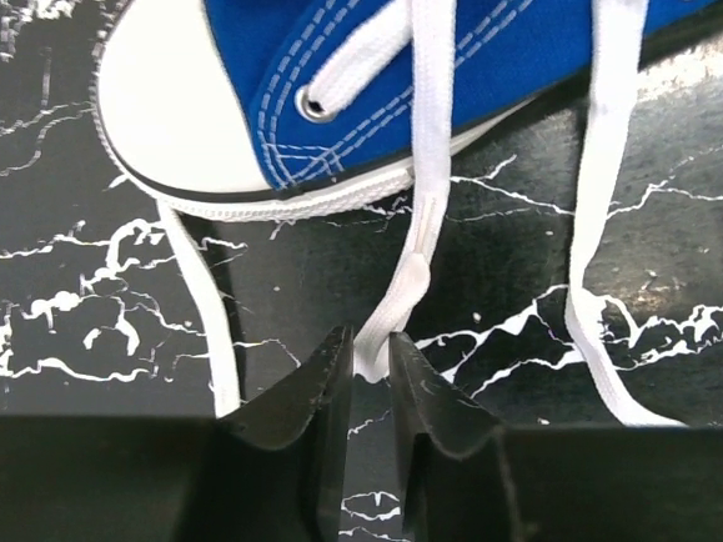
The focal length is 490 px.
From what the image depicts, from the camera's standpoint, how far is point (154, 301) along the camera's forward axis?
0.638 feet

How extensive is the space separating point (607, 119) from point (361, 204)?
6.9 cm

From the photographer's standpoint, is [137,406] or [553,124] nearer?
[553,124]

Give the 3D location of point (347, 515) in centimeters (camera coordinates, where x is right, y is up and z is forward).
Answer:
(-0.5, -9.2, 18.0)

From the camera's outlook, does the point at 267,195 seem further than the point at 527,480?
Yes

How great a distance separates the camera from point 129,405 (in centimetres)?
20.8

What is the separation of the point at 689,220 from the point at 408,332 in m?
0.088

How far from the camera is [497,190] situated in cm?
14.5

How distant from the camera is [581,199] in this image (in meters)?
0.135

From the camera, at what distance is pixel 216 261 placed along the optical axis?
18.2cm

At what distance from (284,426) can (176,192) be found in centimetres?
9.0

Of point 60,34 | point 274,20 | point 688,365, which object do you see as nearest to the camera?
point 274,20

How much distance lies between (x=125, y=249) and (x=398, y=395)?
142 millimetres

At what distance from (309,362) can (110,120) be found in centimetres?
9.2

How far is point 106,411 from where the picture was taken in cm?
21.3

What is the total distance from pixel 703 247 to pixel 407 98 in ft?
0.300

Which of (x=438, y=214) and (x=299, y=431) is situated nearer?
(x=299, y=431)

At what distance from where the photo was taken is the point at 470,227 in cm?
15.0

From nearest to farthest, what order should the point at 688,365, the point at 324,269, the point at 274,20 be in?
the point at 274,20, the point at 688,365, the point at 324,269

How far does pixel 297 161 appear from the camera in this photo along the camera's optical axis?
0.408ft

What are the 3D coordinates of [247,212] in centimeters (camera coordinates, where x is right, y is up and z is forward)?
(-3.3, 1.7, 14.3)

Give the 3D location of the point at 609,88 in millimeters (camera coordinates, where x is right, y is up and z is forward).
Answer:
(57, 42, 109)

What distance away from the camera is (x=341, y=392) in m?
0.104
